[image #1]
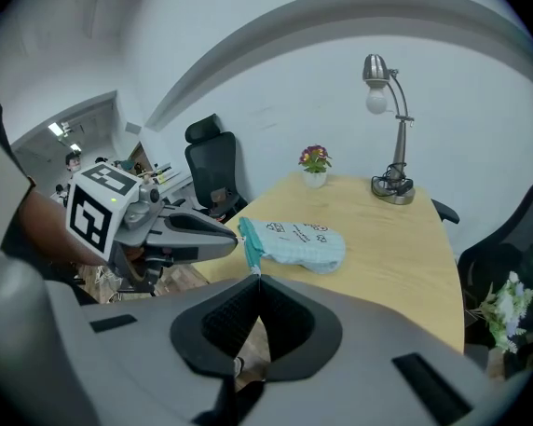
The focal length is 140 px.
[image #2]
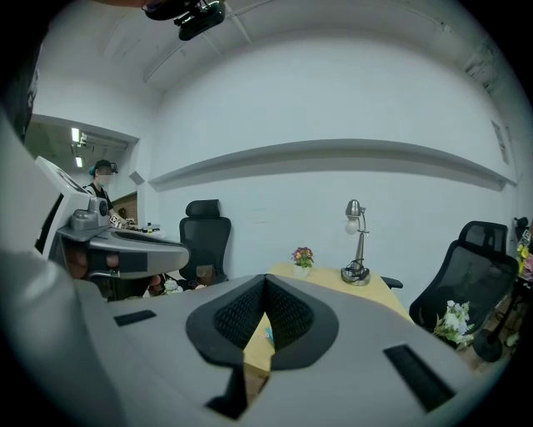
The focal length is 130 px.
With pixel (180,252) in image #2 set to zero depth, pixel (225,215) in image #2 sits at 97.0 cm.
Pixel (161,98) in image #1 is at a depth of 83.6 cm.
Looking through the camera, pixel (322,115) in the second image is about 65.5 cm away.
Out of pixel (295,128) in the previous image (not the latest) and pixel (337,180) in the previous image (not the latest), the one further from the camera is pixel (295,128) in the previous image (not the latest).
